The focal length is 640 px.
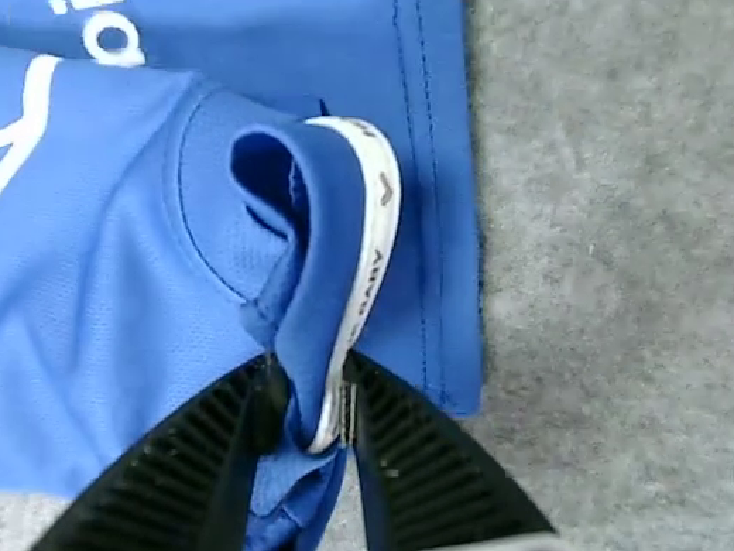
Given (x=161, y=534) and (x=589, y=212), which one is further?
(x=589, y=212)

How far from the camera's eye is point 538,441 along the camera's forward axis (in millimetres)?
234

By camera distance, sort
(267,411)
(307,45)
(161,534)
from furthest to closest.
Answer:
(307,45), (267,411), (161,534)

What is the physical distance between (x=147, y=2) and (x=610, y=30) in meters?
0.127

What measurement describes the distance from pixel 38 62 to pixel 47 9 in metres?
0.023

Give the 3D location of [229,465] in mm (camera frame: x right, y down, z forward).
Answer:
(-21, 29, 99)

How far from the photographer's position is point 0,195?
6.41 inches

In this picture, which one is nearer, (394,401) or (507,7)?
(394,401)

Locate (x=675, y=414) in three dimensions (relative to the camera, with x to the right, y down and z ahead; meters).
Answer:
(0.108, 0.049, 0.234)

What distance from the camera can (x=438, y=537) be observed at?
0.275ft

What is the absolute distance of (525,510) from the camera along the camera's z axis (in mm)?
88

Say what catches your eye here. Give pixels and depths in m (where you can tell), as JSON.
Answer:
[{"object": "white-edged collar", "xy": [373, 239]}, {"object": "blue shirt", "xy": [107, 288], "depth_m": 0.155}]

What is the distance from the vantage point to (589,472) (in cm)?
24.1

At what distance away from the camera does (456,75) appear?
0.178 metres

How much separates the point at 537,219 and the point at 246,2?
0.106m

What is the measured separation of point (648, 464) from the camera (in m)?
0.242

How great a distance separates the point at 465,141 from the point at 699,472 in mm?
157

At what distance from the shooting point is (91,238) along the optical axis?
0.514ft
